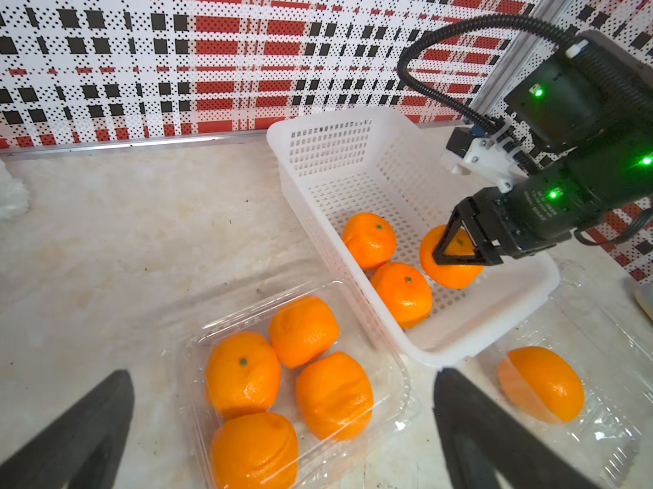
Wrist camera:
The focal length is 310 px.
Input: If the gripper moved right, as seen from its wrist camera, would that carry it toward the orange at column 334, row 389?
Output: yes
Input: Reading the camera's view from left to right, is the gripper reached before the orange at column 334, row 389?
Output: yes
